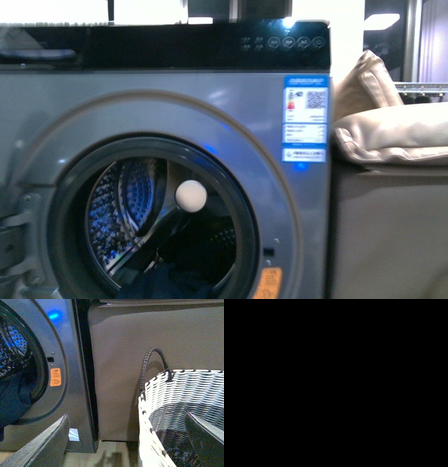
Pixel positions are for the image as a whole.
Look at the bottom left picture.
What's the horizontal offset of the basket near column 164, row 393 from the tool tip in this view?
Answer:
0.125 m to the right.
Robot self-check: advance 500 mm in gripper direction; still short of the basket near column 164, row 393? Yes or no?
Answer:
No.
